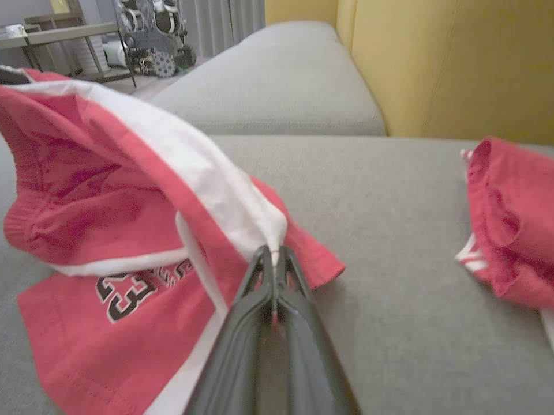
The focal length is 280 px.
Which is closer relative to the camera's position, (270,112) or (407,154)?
(407,154)

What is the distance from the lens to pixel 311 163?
0.963 ft

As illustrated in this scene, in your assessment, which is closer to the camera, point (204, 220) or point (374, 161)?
point (204, 220)

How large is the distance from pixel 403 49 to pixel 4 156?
656 mm

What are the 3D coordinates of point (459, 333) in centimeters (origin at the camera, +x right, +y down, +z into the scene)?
(9.4, 6.5, 14.2)

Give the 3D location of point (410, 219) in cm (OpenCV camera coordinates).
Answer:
(9.9, 0.9, 21.3)

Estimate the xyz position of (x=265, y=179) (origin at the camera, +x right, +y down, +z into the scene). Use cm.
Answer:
(-1.1, -2.6, 26.7)

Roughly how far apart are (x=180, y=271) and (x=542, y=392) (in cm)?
18.4

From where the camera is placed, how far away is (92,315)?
0.494 feet

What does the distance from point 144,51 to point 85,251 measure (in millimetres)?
3103

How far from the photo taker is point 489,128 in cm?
45.0

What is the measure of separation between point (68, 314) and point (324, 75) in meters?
0.740

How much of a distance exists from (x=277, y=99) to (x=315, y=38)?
990mm

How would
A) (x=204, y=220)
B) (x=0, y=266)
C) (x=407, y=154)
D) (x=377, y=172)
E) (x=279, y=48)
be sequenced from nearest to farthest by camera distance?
(x=204, y=220) → (x=0, y=266) → (x=377, y=172) → (x=407, y=154) → (x=279, y=48)

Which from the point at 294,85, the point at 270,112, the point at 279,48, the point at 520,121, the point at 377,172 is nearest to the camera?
the point at 377,172

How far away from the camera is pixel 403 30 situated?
553 millimetres

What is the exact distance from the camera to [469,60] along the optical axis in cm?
41.3

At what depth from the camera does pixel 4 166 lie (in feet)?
1.108

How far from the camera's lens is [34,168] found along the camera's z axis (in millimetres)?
190

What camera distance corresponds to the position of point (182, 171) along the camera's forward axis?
0.130 meters

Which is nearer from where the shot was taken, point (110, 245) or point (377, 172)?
point (110, 245)

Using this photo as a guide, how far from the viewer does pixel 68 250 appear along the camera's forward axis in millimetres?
170

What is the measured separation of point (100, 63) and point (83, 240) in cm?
350.6
